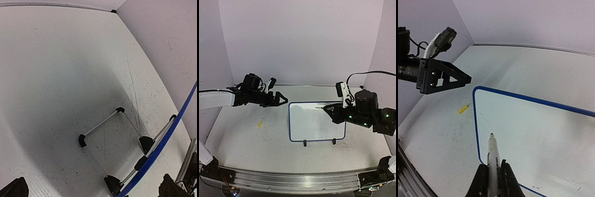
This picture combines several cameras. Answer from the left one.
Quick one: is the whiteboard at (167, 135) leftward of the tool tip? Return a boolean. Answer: false
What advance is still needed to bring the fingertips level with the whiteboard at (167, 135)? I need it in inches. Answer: 2.2
